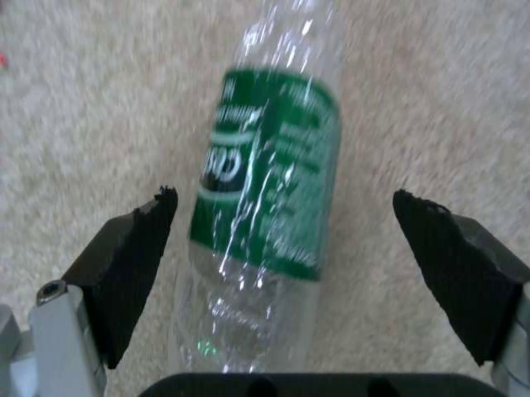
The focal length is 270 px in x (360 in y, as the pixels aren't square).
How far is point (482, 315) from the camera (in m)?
0.079
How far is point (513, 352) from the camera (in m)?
0.072
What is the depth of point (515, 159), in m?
0.161
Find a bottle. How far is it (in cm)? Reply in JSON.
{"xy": [247, 285], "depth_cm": 9.3}
